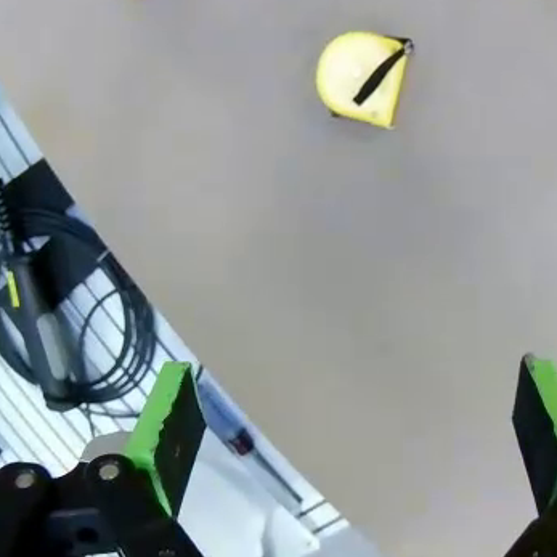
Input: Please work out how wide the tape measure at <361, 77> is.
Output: around 5.9 cm
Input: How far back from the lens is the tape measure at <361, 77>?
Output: around 38.2 cm
